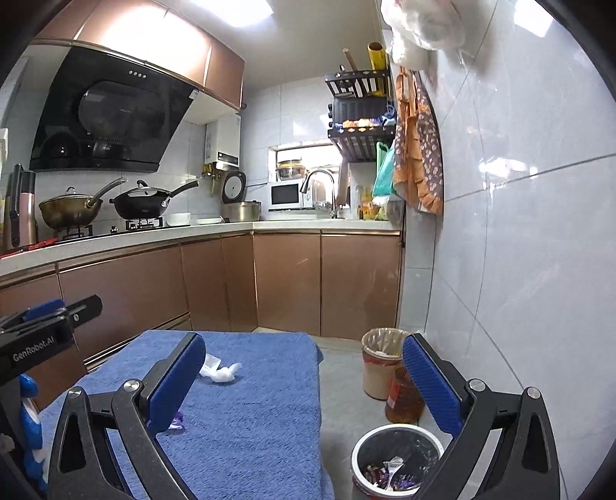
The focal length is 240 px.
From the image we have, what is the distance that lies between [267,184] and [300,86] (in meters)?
0.998

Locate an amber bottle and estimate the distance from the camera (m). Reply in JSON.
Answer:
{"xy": [402, 396], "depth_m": 0.763}

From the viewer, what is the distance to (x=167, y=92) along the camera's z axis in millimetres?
839

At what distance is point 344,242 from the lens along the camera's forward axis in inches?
50.45

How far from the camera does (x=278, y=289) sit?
4.837 ft

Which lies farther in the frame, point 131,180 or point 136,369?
point 131,180

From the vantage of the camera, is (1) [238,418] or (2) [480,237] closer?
(1) [238,418]

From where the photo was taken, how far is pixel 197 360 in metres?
0.096

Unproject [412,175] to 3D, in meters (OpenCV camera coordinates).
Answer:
(0.451, -0.387, 0.866)

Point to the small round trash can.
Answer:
[397,461]

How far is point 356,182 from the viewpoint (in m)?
1.696

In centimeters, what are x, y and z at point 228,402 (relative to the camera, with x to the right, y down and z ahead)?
(-15.3, 27.3, 40.7)

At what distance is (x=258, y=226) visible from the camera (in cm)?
143.2

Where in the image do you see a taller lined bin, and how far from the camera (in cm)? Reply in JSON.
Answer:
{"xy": [381, 362], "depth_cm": 89.0}

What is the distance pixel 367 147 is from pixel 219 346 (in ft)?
4.486

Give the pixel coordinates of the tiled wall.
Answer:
[520, 231]

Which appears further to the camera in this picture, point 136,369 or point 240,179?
point 240,179

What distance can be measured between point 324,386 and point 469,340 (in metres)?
0.822

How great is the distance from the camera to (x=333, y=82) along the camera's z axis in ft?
3.608

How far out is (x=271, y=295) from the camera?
4.924 feet

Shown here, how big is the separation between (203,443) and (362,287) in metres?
1.138
